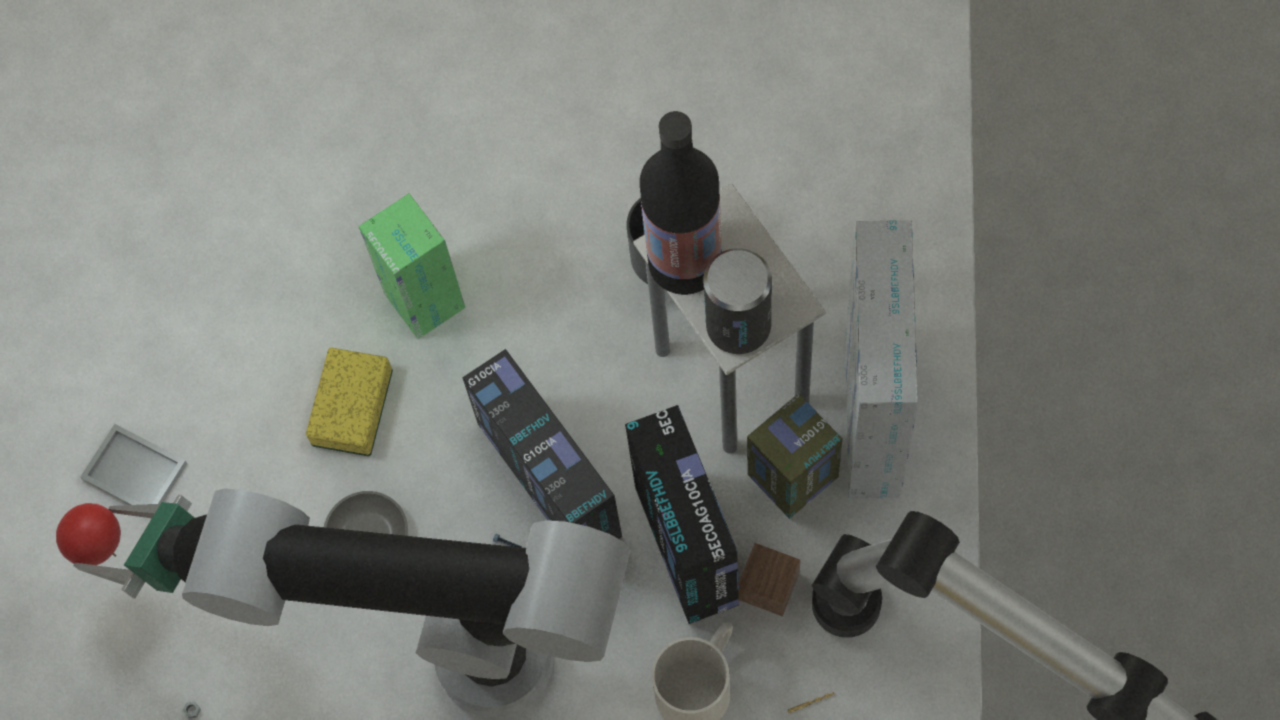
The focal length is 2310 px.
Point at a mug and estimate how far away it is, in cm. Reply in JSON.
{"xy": [693, 677], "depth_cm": 249.5}
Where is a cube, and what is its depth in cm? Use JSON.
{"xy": [768, 579], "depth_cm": 248.0}
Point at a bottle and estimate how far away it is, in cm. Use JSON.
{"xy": [680, 208], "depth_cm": 217.3}
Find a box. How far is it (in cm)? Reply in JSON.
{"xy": [539, 447], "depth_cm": 244.5}
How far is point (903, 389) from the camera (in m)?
2.286
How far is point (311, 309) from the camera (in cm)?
267.9
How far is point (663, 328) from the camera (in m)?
2.558
